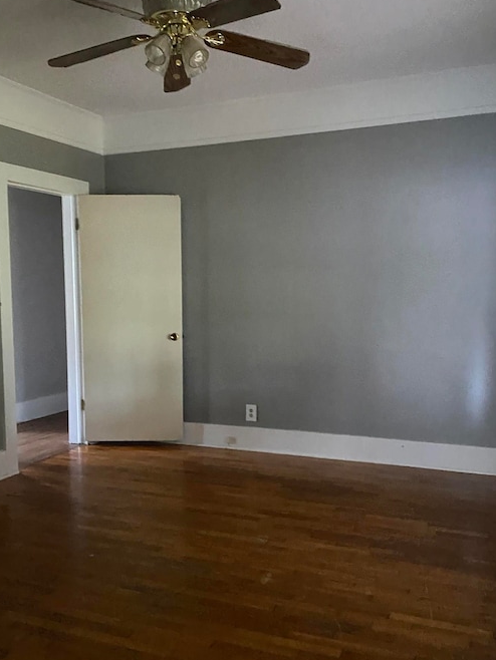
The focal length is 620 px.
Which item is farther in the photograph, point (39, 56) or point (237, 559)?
point (39, 56)

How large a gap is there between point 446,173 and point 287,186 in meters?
1.10

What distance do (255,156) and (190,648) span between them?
347 cm

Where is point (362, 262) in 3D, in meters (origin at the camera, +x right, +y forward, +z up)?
(0.81, 4.37, 0.47)

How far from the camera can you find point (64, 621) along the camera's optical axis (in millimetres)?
2312

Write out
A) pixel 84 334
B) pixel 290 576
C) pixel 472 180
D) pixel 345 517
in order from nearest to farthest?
1. pixel 290 576
2. pixel 345 517
3. pixel 472 180
4. pixel 84 334

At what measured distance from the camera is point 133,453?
4.65 meters

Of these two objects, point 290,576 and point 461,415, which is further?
point 461,415

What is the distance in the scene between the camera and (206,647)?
2.15 meters

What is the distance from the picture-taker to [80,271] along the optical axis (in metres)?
4.86

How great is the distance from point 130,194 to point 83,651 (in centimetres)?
369

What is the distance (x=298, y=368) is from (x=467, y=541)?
184 centimetres

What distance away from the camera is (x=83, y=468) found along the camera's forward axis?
4269 millimetres

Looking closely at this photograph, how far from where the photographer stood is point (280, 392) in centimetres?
464

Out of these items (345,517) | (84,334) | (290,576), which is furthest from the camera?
(84,334)

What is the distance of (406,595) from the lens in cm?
253

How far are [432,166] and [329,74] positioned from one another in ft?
2.97

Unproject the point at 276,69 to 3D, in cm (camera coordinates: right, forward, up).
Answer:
(18, 390, 162)

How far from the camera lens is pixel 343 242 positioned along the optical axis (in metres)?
4.42

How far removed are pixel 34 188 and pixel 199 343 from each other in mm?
1675

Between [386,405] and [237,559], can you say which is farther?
[386,405]

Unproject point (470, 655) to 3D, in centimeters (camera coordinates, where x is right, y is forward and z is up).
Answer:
(77, 213, -113)

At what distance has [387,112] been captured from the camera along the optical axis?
14.0 feet
